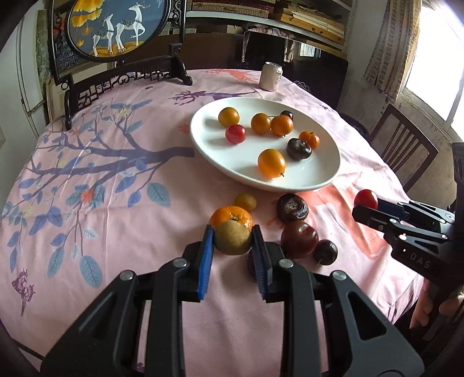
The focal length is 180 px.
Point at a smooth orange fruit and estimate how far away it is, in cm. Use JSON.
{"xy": [271, 161], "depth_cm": 22.0}
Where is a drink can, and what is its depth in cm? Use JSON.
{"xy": [271, 72], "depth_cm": 45.6}
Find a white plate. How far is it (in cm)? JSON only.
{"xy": [313, 173], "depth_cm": 25.8}
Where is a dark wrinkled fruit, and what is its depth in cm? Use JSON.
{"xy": [292, 208], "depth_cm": 20.0}
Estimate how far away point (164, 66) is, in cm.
43.8
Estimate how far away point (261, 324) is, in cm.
12.7
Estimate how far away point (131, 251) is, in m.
0.157
